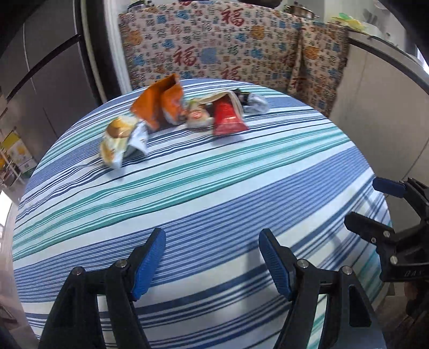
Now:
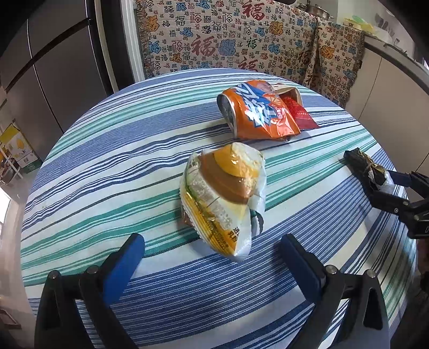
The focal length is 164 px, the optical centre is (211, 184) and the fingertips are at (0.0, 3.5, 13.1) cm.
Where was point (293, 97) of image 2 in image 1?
[227, 101]
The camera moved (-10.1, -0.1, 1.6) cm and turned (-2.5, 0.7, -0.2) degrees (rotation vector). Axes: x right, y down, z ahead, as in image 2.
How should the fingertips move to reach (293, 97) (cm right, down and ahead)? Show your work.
In image 1: (227, 101)
Lens distortion: too large to triangulate
Depth by eye ≈ 19.9 cm
Right of the camera ≈ 12.4 cm
Down from the camera ≈ -13.1 cm
From the fingertips = (right, down, depth) − fingertips = (12.4, -13.1, 19.9) − (0.0, 3.5, 13.1) = (12.4, -16.6, 6.8) cm
Is that point where the fingertips would close? no
